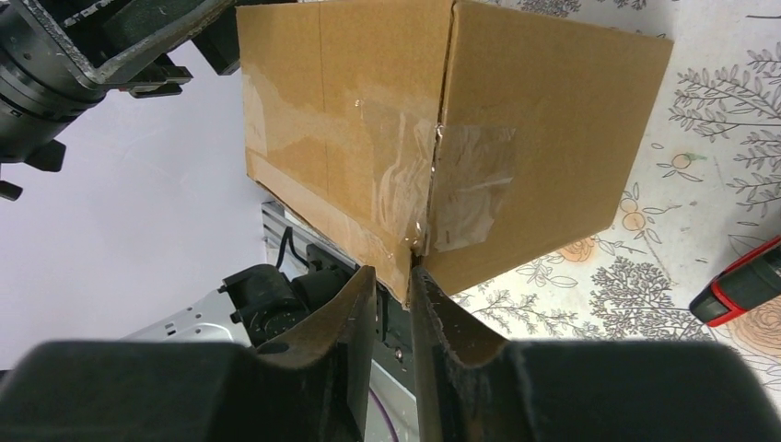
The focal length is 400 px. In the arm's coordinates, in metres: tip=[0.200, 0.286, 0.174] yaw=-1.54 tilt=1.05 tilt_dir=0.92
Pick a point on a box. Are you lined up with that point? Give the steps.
Box: at (446, 114)
Spot straight below the gripper: (490, 244)
Offset right in the image ≈ 0.015 m, after correcting for the viewing angle (in raw pixels, the point is left of the landing spot)
Offset up in the image ≈ 0.058 m
Image right, in the arm's axes = (cos(yaw), sin(yaw)) = (cos(-1.54), sin(-1.54)) = (0.031, -1.000)
Image up, in the arm's axes = (-sin(yaw), cos(yaw)) = (1.000, 0.031)
Move = offset right × image right + offset up × image up = 0.015 × (0.031, -1.000) + 0.058 × (1.000, 0.031) = (0.058, -0.013) m
Goal = tip + move = (0.200, 0.286) + (0.058, -0.013) = (0.258, 0.273) m
Distance to move = √(0.058² + (-0.013)²) = 0.059 m
Lined up (within 0.02 m)? 0.059 ≥ 0.02, so no
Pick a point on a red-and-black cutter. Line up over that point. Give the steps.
Red-and-black cutter: at (747, 284)
Spot straight below the gripper: (490, 244)
Offset right in the image ≈ 0.077 m
Offset up in the image ≈ -0.013 m
Image right, in the arm's axes = (cos(yaw), sin(yaw)) = (cos(-1.54), sin(-1.54)) = (0.031, -1.000)
Image up, in the arm's axes = (-sin(yaw), cos(yaw)) = (1.000, 0.031)
Move = offset right × image right + offset up × image up = 0.077 × (0.031, -1.000) + (-0.013) × (1.000, 0.031) = (-0.011, -0.077) m
Goal = tip + move = (0.200, 0.286) + (-0.011, -0.077) = (0.189, 0.209) m
Distance to move = √((-0.011)² + (-0.077)²) = 0.078 m
Lined up already (within 0.02 m)? 0.078 ≥ 0.02, so no
